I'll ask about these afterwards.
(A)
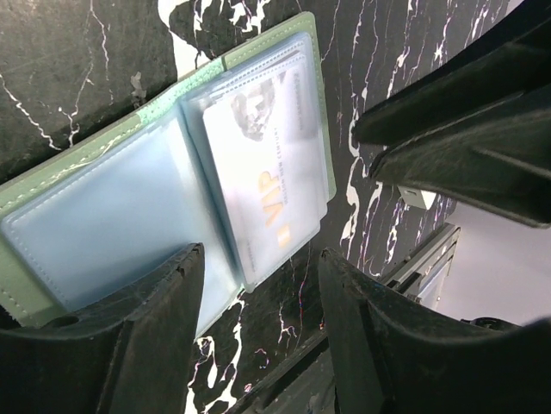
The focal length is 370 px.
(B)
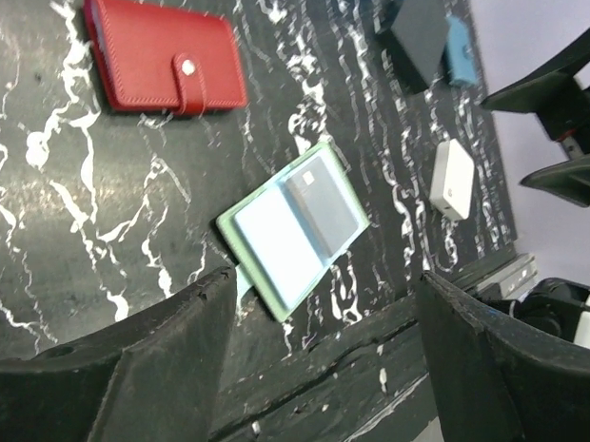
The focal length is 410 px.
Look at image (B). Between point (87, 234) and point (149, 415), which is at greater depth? point (87, 234)
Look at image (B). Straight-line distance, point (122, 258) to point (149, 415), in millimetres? 214
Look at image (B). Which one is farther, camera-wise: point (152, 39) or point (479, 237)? point (479, 237)
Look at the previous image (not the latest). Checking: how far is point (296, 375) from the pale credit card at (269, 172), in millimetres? 197
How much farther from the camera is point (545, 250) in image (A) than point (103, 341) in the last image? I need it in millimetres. 475
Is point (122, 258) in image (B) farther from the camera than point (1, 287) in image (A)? Yes.
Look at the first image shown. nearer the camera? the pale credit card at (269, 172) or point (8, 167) point (8, 167)
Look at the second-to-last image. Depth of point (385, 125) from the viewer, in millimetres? 171
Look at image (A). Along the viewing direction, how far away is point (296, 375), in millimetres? 289
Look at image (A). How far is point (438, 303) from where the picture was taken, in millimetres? 689
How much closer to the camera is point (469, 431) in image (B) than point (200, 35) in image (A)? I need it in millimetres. 41
